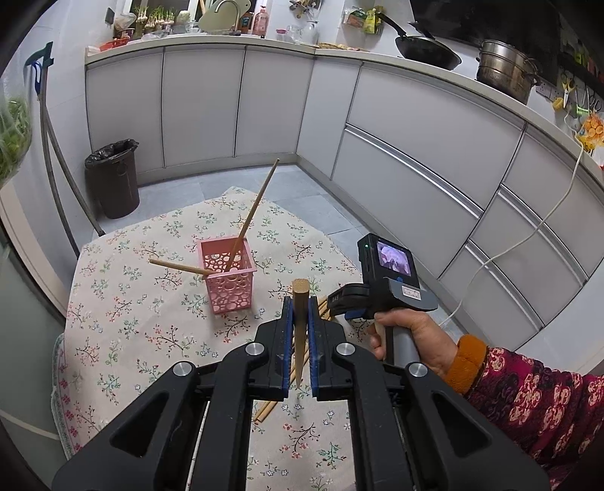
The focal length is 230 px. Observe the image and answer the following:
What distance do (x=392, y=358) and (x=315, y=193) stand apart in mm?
1105

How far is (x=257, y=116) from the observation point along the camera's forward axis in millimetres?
1114

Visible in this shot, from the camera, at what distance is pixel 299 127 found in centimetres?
128.9

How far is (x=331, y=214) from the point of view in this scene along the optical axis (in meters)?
1.115

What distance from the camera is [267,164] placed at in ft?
4.517

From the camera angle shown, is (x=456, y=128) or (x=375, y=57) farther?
(x=375, y=57)

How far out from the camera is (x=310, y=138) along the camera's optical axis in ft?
4.100

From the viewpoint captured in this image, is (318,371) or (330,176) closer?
(318,371)

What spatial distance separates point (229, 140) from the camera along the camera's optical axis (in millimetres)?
1140

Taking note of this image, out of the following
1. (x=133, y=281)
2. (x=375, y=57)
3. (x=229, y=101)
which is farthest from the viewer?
(x=229, y=101)

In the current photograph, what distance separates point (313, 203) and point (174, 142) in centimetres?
79.8

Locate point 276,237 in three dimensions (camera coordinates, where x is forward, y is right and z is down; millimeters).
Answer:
(501, -57, -20)

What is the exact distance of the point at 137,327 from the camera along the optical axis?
0.292 metres

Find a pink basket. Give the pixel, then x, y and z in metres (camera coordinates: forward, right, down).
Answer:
(228, 275), at (0.296, -0.098, 0.038)

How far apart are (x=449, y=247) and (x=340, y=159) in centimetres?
66.8

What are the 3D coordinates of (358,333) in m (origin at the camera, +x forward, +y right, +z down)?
(0.374, 0.097, 0.149)

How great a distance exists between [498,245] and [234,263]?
0.748 m

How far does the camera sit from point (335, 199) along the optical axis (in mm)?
1231
